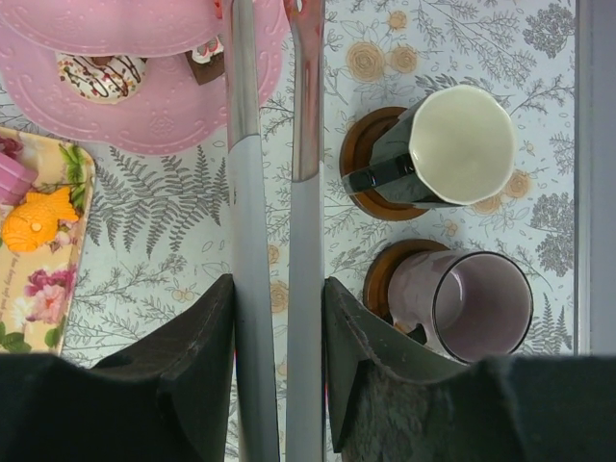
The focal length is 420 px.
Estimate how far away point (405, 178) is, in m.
0.295
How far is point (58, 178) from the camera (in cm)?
34.2
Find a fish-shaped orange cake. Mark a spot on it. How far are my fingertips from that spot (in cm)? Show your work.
Where the fingertips would meet: pixel (279, 287), depth ≈ 14.9 cm
Fish-shaped orange cake: pixel (30, 225), depth ≈ 32.2 cm
Ahead = object depth − fingertip depth = 32.2 − 14.9 = 17.3 cm
Right of the fingertips ≈ -19.5 cm
Down from the fingertips ≈ -2.6 cm
Total distance = √(ahead² + right² + down²) = √(17.3² + (-19.5)² + (-2.6)²) = 26.2 cm
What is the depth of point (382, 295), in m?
0.391
